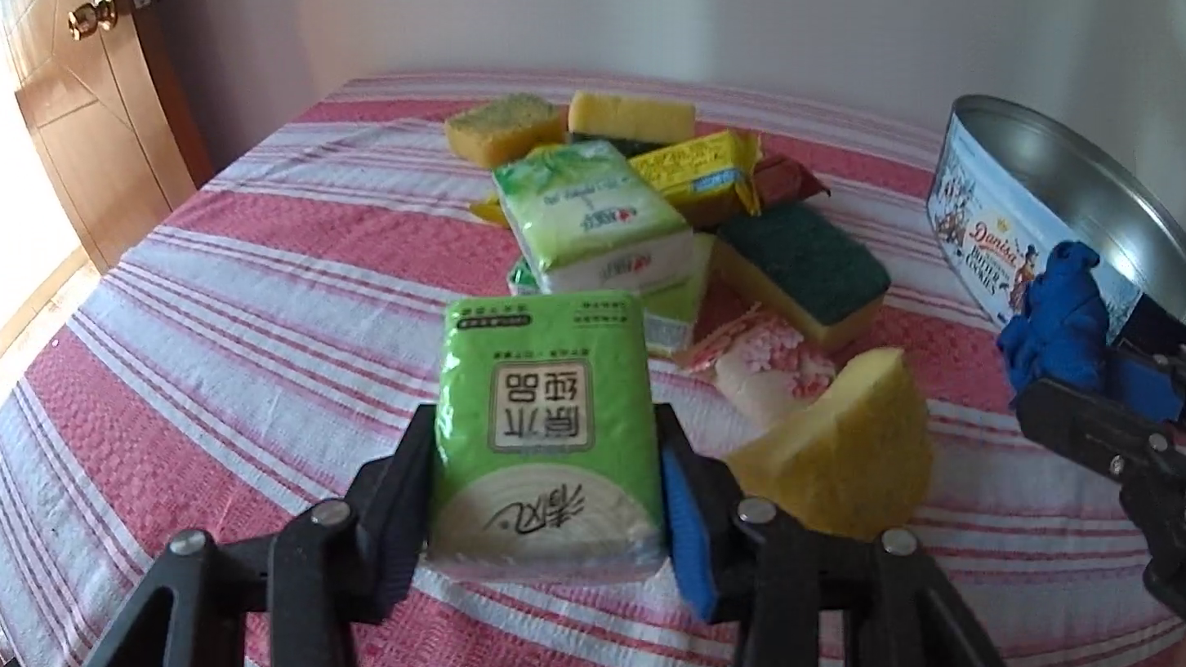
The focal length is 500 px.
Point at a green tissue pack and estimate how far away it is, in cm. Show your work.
Location: (547, 425)
Endpoints: (436, 437), (655, 437)
Span in the image = 655 − 436 = 219 px
True span ≈ 4.6 cm
Distance = focal length × true span ÷ span in the image = 500 × 4.6 ÷ 219 = 10.5 cm
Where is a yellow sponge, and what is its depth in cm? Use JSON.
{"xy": [843, 463], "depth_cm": 10.3}
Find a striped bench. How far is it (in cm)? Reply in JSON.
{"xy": [231, 386], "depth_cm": 18.2}
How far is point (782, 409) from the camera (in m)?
0.134
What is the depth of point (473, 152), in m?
0.289
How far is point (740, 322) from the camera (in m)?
0.172
